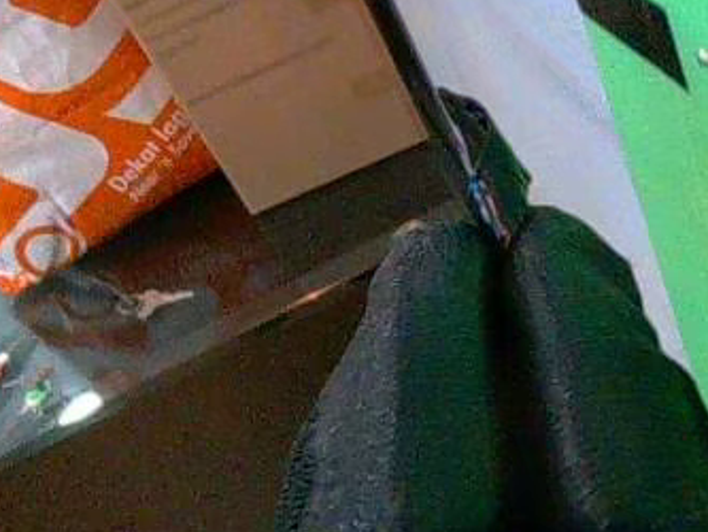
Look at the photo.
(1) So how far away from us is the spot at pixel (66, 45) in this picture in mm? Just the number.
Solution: 668
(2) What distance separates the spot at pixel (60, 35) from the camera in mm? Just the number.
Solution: 664
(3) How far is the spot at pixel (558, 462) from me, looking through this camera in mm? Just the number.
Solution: 64
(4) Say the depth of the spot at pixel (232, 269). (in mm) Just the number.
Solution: 655
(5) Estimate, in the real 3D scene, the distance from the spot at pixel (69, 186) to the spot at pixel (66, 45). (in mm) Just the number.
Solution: 118
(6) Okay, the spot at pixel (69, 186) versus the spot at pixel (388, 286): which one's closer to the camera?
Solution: spot at pixel (388, 286)
